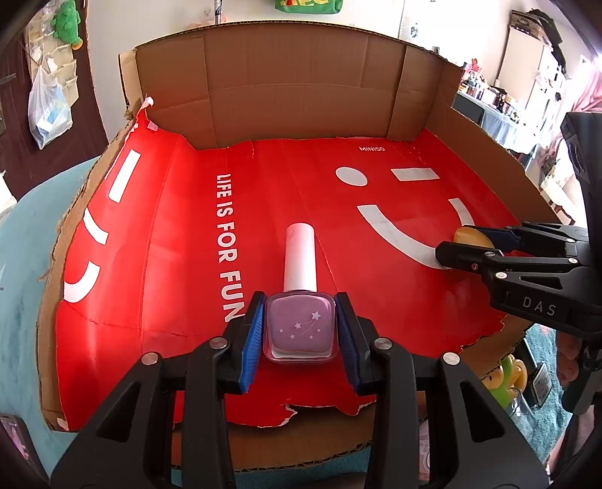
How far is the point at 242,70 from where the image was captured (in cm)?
17.4

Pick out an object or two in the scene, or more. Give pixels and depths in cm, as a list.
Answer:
- ball (470, 236): 15.1 cm
- purple nail polish bottle (299, 326): 10.0 cm
- tall back wall (301, 86): 20.2 cm
- red sheet (180, 245): 14.5 cm

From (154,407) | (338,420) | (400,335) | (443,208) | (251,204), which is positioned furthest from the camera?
(443,208)

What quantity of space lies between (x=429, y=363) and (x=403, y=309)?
2.76 inches

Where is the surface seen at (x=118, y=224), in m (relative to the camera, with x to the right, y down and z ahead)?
(-0.118, -0.010, 0.118)

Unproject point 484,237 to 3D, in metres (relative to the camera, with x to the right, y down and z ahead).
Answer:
(0.150, -0.002, 0.145)

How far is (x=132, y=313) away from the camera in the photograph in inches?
3.83

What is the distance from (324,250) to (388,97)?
0.213 m

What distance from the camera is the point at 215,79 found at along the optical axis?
174 mm

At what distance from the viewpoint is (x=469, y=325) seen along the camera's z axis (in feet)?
0.399

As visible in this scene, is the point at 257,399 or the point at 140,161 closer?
the point at 257,399

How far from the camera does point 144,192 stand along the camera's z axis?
14.4cm

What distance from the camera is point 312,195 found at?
0.190 m

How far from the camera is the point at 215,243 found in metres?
0.153

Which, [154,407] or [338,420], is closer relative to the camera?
[154,407]

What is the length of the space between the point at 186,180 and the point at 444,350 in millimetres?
238

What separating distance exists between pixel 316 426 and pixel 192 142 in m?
0.264

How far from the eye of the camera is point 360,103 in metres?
0.229
